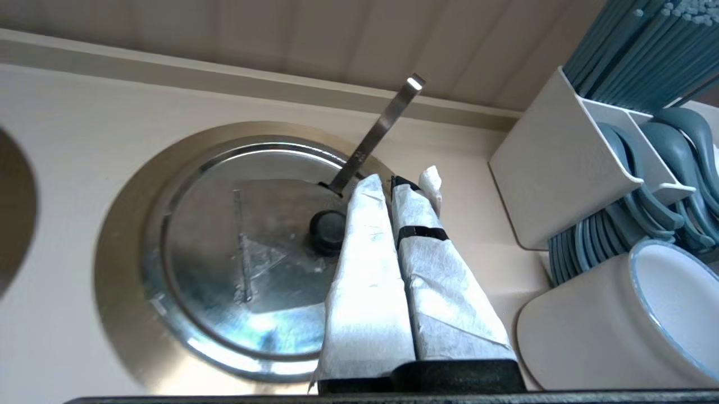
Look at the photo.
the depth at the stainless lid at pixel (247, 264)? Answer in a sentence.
I'd say 0.301 m.
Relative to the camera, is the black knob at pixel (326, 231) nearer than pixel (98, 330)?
No.
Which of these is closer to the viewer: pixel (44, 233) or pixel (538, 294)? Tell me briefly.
Closer: pixel (44, 233)
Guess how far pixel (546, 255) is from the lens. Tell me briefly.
Approximately 0.443 m.
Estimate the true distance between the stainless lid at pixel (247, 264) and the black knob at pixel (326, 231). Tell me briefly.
About 0.073 m apart.
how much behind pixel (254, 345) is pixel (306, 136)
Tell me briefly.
Something like 0.128 m.
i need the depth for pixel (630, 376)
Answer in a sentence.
It's roughly 0.254 m from the lens.
